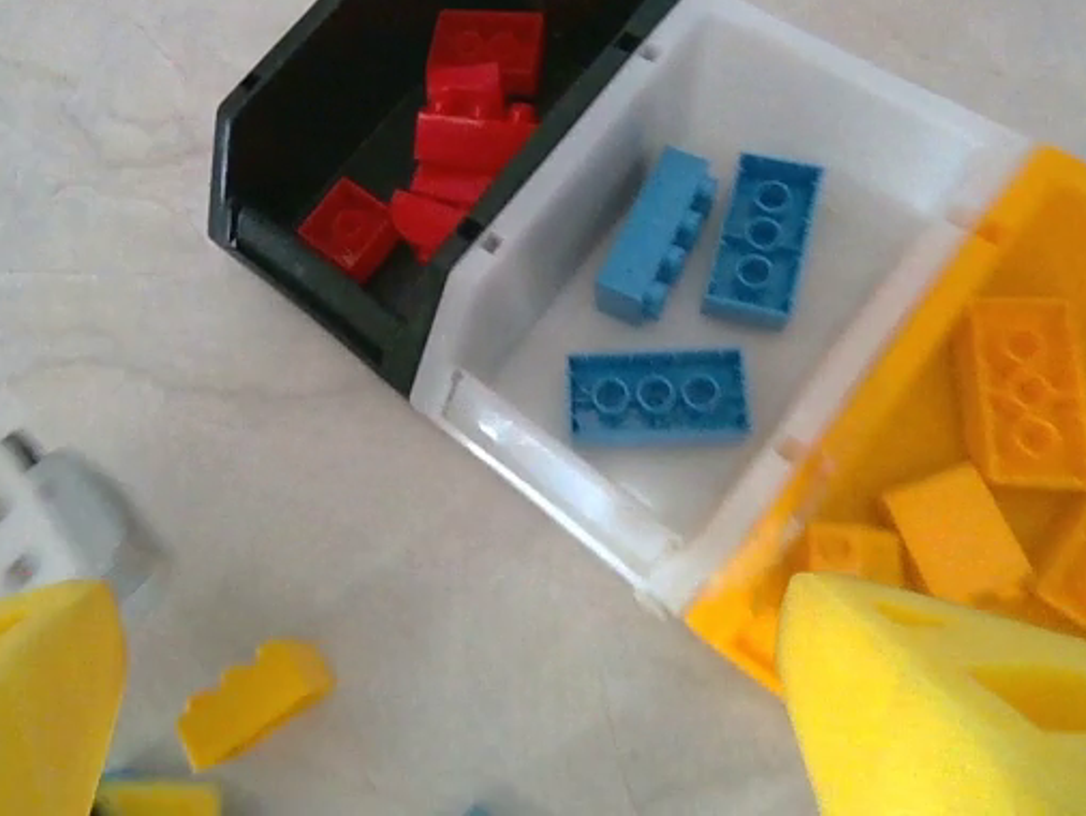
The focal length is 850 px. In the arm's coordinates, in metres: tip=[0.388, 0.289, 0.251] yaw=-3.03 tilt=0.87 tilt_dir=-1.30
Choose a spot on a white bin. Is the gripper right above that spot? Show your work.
White bin: pixel (541, 441)
Where the gripper would land: (569, 647)
Error right in the image ~ -0.003 m
Error up in the image ~ 0.066 m
Image right, in the arm's axes = (cos(yaw), sin(yaw)) = (cos(-3.03), sin(-3.03)) = (-0.994, -0.111)
Image up, in the arm's axes = (-sin(yaw), cos(yaw)) = (0.111, -0.994)
Move = error right * image right + error up * image up = -0.003 * (-0.994, -0.111) + 0.066 * (0.111, -0.994) = (0.010, -0.065) m
Target = tip + move = (0.388, 0.289) + (0.010, -0.065) = (0.398, 0.224) m
Length of the move = sqrt(0.010**2 + (-0.065)**2) = 0.066 m
Lined up (within 0.02 m)? 0.066 >= 0.02, so no
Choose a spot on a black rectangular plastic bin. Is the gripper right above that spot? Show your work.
Black rectangular plastic bin: pixel (327, 76)
Where the gripper would land: (569, 647)
Error right in the image ~ -0.082 m
Error up in the image ~ 0.221 m
Image right, in the arm's axes = (cos(yaw), sin(yaw)) = (cos(-3.03), sin(-3.03)) = (-0.994, -0.111)
Image up, in the arm's axes = (-sin(yaw), cos(yaw)) = (0.111, -0.994)
Move = error right * image right + error up * image up = -0.082 * (-0.994, -0.111) + 0.221 * (0.111, -0.994) = (0.106, -0.211) m
Target = tip + move = (0.388, 0.289) + (0.106, -0.211) = (0.494, 0.078) m
Length of the move = sqrt(0.106**2 + (-0.211)**2) = 0.236 m
Lined up (within 0.02 m)? 0.236 >= 0.02, so no
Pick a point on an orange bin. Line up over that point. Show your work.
Orange bin: pixel (1057, 226)
Where the gripper would land: (569, 647)
Error right in the image ~ 0.166 m
Error up in the image ~ 0.120 m
Image right, in the arm's axes = (cos(yaw), sin(yaw)) = (cos(-3.03), sin(-3.03)) = (-0.994, -0.111)
Image up, in the arm's axes = (-sin(yaw), cos(yaw)) = (0.111, -0.994)
Move = error right * image right + error up * image up = 0.166 * (-0.994, -0.111) + 0.120 * (0.111, -0.994) = (-0.152, -0.138) m
Target = tip + move = (0.388, 0.289) + (-0.152, -0.138) = (0.236, 0.151) m
Length of the move = sqrt((-0.152)**2 + (-0.138)**2) = 0.205 m
Lined up before the move (within 0.02 m)? 0.205 >= 0.02, so no
